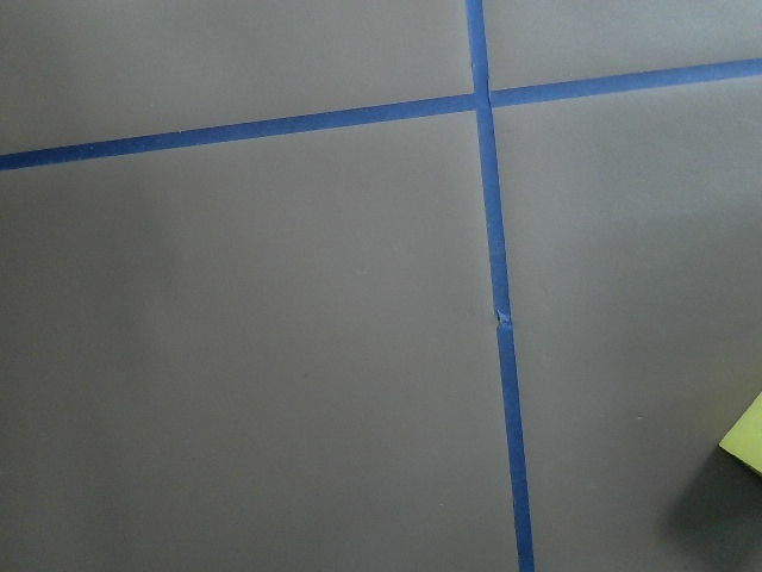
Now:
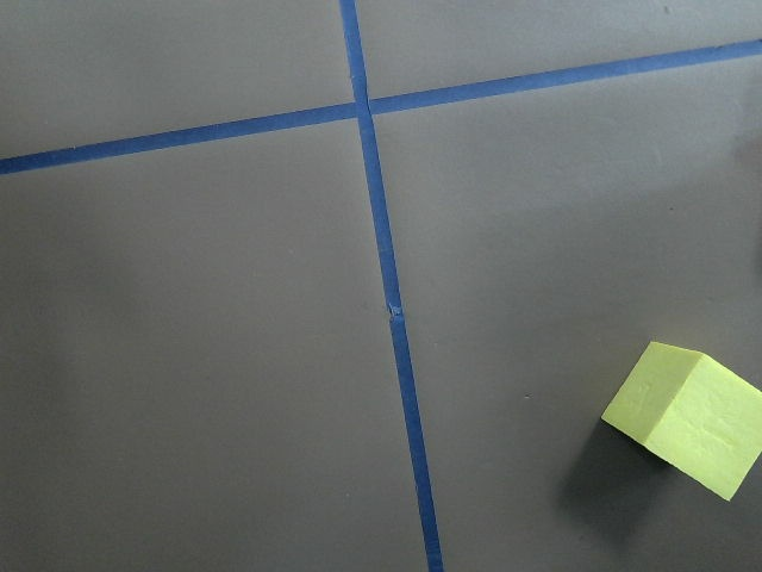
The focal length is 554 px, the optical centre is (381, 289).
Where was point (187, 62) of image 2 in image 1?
[299, 45]
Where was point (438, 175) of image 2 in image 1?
[560, 176]
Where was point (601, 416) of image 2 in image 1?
[719, 443]
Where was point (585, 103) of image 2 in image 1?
[728, 102]
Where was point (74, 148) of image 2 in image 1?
[179, 132]
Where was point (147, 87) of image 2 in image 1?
[256, 71]
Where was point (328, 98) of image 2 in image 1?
[445, 88]
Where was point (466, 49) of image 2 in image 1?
[599, 39]
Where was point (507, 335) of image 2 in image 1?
[623, 351]
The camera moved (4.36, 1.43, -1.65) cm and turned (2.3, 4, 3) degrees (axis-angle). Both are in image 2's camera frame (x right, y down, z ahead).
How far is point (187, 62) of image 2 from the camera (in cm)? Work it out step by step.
Same point in image 1: (299, 45)
Lens distortion: small
Corrected for the turn = (299, 45) rotated by (-2.3, -4, -3) degrees = (249, 74)
Parallax in x = 249 - 187 = 62 px
Pixels from centre = 249 - 381 = -132 px
Depth = (focal length * move right - pixels from centre * move ahead) / parallax = (554 * 4.36 - (-132) * (-1.65)) / 62 = (2415.44 - 217.8) / 62 = 2197.64 / 62 = 35.4 cm
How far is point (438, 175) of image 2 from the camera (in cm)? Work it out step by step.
Same point in image 1: (560, 176)
Lens distortion: small
Corrected for the turn = (560, 176) rotated by (-2.3, -4, -3) degrees = (512, 193)
Parallax in x = 512 - 438 = 74 px
Pixels from centre = 512 - 381 = 131 px
Depth = (focal length * move right - pixels from centre * move ahead) / parallax = (554 * 4.36 - 131 * (-1.65)) / 74 = (2415.44 - (-216.15)) / 74 = 2631.59 / 74 = 35.6 cm
